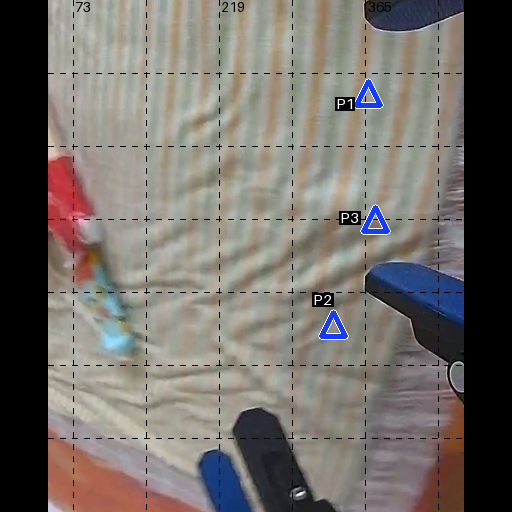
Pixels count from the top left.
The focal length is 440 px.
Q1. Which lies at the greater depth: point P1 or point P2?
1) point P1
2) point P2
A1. 2

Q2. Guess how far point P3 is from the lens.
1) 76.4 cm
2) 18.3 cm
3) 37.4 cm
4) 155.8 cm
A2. 2

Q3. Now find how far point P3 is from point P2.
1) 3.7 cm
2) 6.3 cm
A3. 2

